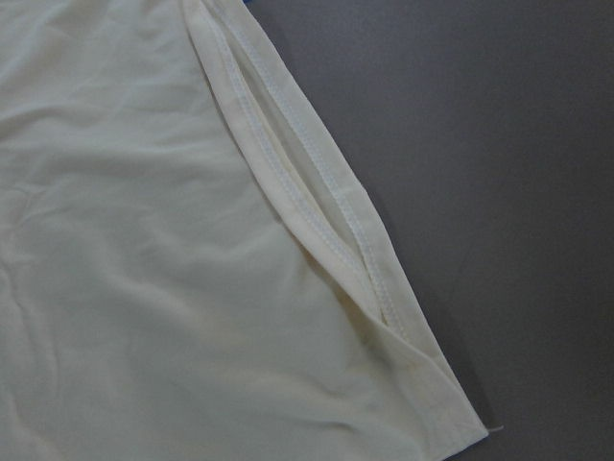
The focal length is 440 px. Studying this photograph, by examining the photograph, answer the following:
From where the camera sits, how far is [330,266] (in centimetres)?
26.4

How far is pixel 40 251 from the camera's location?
0.914ft

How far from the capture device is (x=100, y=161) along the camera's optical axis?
29.0 centimetres

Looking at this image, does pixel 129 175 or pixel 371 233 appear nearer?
pixel 371 233

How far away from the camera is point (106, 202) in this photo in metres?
0.284

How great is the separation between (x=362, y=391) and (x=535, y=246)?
0.428ft

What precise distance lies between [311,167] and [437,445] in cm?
17.5

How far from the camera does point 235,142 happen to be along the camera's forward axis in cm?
28.5

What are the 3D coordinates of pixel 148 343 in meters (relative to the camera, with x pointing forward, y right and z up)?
(0.259, -0.093, -0.067)

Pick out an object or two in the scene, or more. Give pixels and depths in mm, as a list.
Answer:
- doubled stitched hem (317, 231): 268 mm

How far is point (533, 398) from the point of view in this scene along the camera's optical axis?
24.1 centimetres

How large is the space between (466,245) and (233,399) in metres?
0.161

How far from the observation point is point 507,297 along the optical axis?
0.253 metres

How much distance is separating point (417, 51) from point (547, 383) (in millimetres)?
213

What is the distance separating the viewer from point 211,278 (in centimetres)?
26.8

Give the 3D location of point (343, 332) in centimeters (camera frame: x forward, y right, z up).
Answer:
(25.6, 2.1, -6.0)
